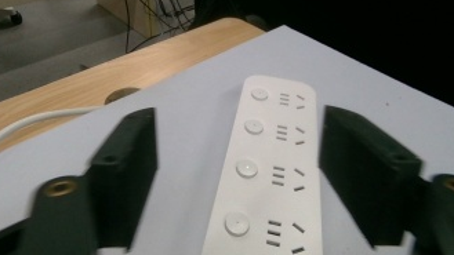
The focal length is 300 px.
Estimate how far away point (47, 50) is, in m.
1.482
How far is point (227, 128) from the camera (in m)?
0.277
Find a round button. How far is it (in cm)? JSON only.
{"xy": [235, 218], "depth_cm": 17.9}
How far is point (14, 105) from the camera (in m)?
0.315
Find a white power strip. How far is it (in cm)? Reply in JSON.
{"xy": [264, 232], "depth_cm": 17.5}
